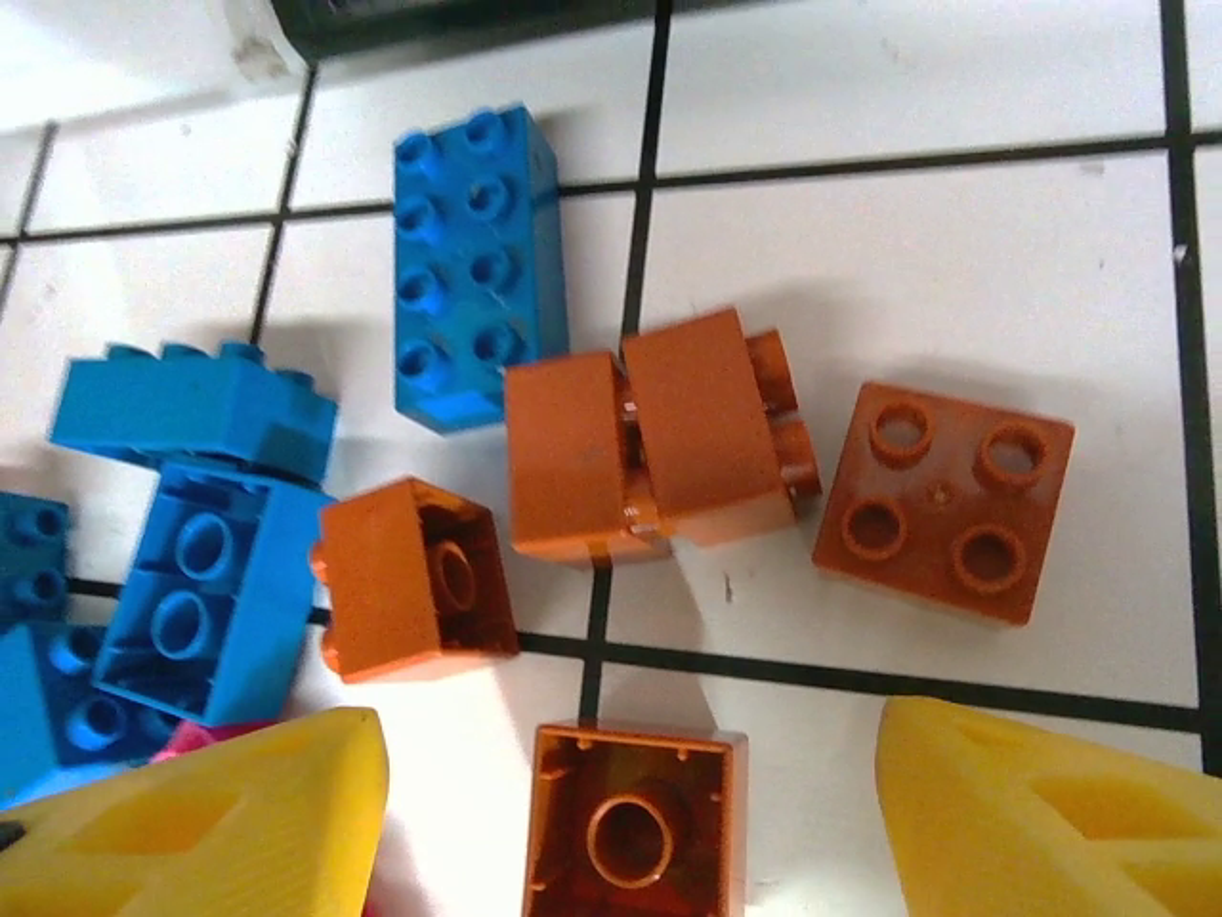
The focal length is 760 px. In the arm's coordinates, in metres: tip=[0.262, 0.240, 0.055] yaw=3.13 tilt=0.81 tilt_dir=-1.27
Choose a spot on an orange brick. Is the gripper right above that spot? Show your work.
Orange brick: pixel (944, 497)
Where the gripper would land: (675, 734)
Error right in the image ≈ 0.043 m
Error up in the image ≈ 0.033 m
Image right, in the arm's axes = (cos(yaw), sin(yaw)) = (cos(3.13), sin(3.13)) = (-1.000, 0.012)
Image up, in the arm's axes = (-sin(yaw), cos(yaw)) = (-0.012, -1.000)
Move = error right × image right + error up × image up = 0.043 × (-1.000, 0.012) + 0.033 × (-0.012, -1.000) = (-0.043, -0.032) m
Goal = tip + move = (0.262, 0.240) + (-0.043, -0.032) = (0.219, 0.208) m
Distance to move = √((-0.043)² + (-0.032)²) = 0.054 m
Lined up (within 0.02 m)? 0.054 ≥ 0.02, so no
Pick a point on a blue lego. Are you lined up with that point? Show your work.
Blue lego: pixel (478, 201)
Where the gripper would land: (675, 734)
Error right in the image ≈ -0.035 m
Error up in the image ≈ 0.102 m
Image right, in the arm's axes = (cos(yaw), sin(yaw)) = (cos(3.13), sin(3.13)) = (-1.000, 0.012)
Image up, in the arm's axes = (-sin(yaw), cos(yaw)) = (-0.012, -1.000)
Move = error right × image right + error up × image up = -0.035 × (-1.000, 0.012) + 0.102 × (-0.012, -1.000) = (0.034, -0.102) m
Goal = tip + move = (0.262, 0.240) + (0.034, -0.102) = (0.296, 0.138) m
Distance to move = √(0.034² + (-0.102)²) = 0.108 m
Lined up (within 0.02 m)? 0.108 ≥ 0.02, so no
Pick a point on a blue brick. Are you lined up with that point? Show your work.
Blue brick: pixel (138, 409)
Where the gripper would land: (675, 734)
Error right in the image ≈ -0.107 m
Error up in the image ≈ 0.064 m
Image right, in the arm's axes = (cos(yaw), sin(yaw)) = (cos(3.13), sin(3.13)) = (-1.000, 0.012)
Image up, in the arm's axes = (-sin(yaw), cos(yaw)) = (-0.012, -1.000)
Move = error right × image right + error up × image up = -0.107 × (-1.000, 0.012) + 0.064 × (-0.012, -1.000) = (0.106, -0.065) m
Goal = tip + move = (0.262, 0.240) + (0.106, -0.065) = (0.368, 0.175) m
Distance to move = √(0.106² + (-0.065)²) = 0.124 m
Lined up (within 0.02 m)? 0.124 ≥ 0.02, so no
